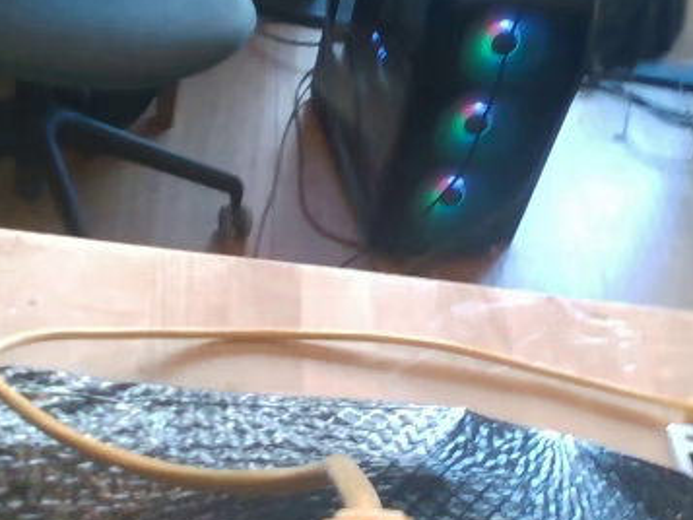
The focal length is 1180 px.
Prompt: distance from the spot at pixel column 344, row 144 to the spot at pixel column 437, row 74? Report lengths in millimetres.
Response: Roughly 373 millimetres.

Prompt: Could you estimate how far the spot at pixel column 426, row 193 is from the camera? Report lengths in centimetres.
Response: Approximately 187.6 centimetres.

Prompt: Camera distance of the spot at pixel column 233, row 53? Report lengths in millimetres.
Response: The camera is 1486 millimetres from the spot at pixel column 233, row 53.

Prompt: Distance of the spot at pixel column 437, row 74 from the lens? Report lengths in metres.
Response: I'd say 1.731 metres.

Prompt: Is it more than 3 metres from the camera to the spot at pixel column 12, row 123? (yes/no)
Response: no

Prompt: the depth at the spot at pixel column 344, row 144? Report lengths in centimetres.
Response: Its depth is about 207.1 centimetres.

